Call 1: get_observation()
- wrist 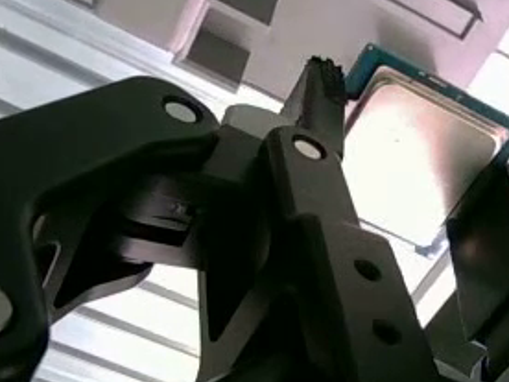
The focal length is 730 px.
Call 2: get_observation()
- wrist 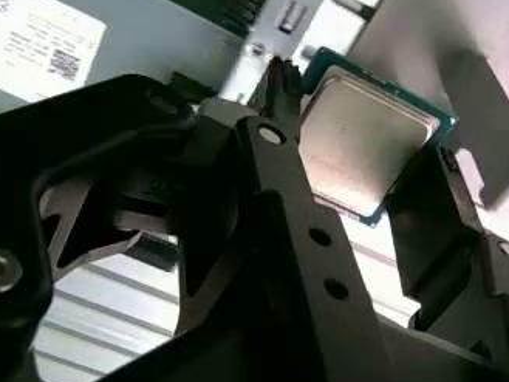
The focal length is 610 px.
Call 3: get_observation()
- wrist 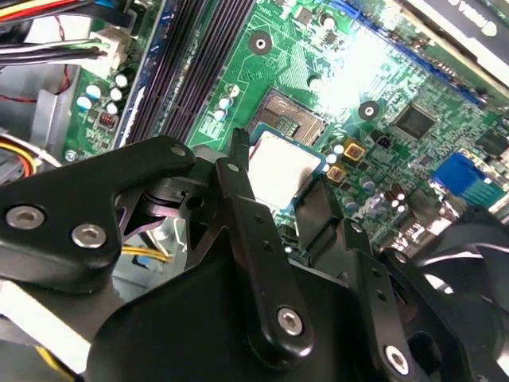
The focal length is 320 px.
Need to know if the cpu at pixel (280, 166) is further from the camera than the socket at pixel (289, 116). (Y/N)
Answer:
N
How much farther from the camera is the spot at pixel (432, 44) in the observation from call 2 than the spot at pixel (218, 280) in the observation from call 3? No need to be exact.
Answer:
12 inches
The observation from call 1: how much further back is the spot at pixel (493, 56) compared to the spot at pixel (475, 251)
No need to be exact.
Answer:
9 inches
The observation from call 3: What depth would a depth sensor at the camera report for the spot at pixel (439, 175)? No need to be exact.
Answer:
8 inches
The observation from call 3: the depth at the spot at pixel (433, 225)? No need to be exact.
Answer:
8 inches
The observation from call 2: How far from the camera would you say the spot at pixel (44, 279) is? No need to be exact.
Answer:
3 inches
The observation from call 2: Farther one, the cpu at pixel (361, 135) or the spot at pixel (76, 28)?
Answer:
The spot at pixel (76, 28)
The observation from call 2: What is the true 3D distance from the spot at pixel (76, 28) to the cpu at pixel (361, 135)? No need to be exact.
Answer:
5 inches
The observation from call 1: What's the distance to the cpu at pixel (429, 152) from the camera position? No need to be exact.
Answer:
6 inches
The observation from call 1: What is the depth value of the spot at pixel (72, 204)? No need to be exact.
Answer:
4 inches
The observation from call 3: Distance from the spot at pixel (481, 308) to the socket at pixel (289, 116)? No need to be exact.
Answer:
5 inches
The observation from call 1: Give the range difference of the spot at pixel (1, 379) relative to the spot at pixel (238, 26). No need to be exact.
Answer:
-12 inches
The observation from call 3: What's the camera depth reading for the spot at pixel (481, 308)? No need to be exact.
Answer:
6 inches
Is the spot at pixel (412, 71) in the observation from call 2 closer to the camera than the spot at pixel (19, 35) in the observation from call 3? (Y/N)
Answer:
N
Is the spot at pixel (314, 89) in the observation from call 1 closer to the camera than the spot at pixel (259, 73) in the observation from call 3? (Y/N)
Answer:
Y
